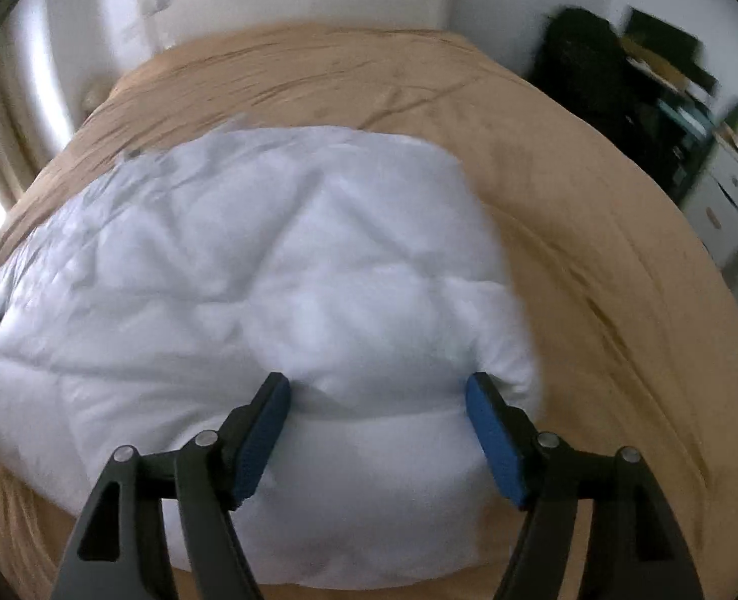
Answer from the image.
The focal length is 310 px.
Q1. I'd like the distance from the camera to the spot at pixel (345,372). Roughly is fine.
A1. About 12 cm.

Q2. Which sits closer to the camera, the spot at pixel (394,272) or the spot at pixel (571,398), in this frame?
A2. The spot at pixel (394,272).

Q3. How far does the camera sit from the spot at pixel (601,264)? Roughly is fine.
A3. About 23 cm.

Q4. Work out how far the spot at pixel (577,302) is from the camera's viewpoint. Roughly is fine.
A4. About 22 cm.

